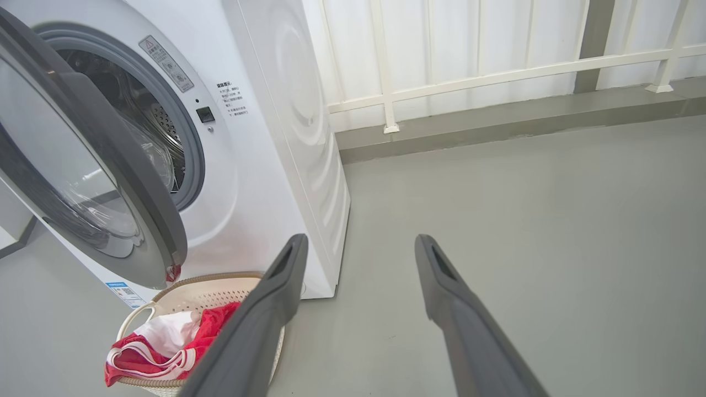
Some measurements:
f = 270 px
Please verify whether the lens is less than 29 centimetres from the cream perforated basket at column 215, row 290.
no

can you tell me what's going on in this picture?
a gripper is pointed at a grey floor beside an open front-loading washing machine, with a basket of red and white clothes in front of it and a pale railing behind.

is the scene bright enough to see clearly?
yes, it's evenly lit and bright enough to see things clearly.

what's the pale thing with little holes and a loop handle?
it's a laundry basket.

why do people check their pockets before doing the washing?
so things like tissues, coins or keys don't get washed by accident.

